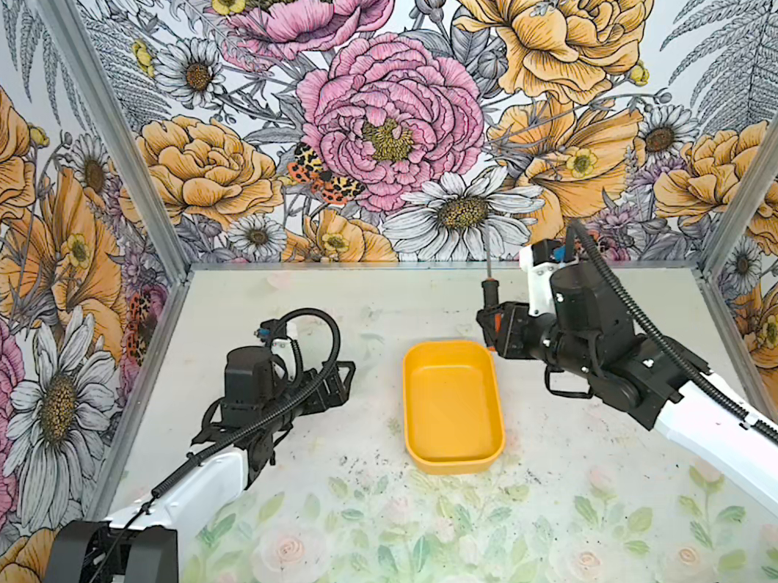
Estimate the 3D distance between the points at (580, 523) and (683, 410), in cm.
45.0
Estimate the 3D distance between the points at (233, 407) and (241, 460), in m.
0.09
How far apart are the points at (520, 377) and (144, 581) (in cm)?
74.7
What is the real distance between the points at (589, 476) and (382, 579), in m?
0.38
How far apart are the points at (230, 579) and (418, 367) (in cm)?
46.0
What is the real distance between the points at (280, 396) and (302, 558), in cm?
27.1
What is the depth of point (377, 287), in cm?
121.5
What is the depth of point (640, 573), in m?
0.83
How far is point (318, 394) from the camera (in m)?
0.79
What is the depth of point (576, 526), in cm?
87.8
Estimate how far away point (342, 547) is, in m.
0.86
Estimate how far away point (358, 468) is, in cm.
93.7
